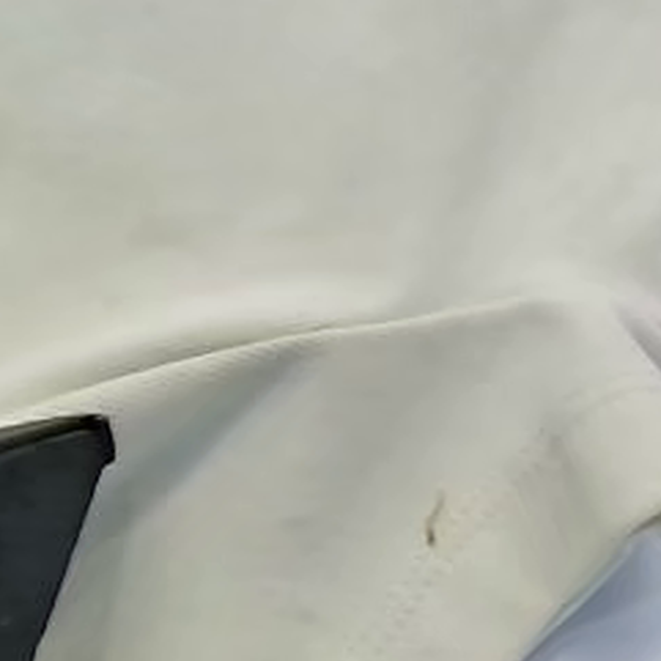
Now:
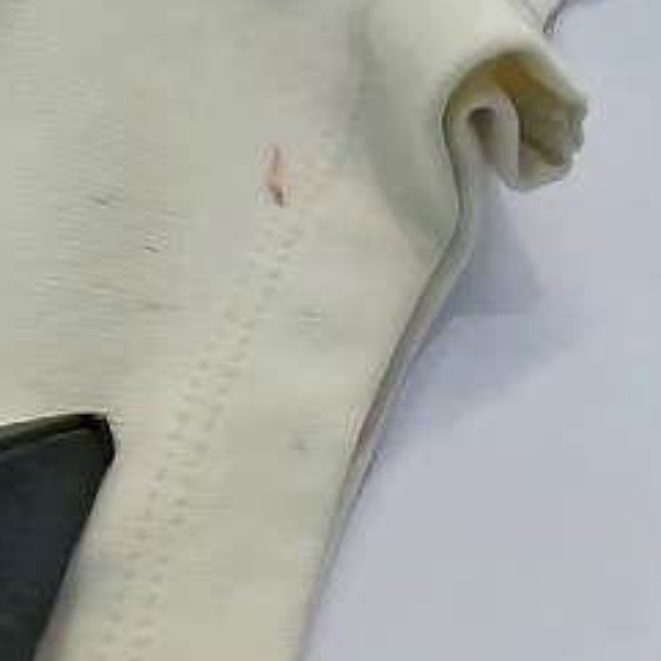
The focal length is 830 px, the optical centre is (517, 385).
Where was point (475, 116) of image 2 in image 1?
moved
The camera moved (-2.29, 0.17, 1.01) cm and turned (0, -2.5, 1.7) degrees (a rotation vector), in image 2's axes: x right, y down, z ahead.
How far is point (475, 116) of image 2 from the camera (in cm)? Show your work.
Same point in image 1: it moved, so can't triangulate
Estimated depth ≈ 10.8 cm
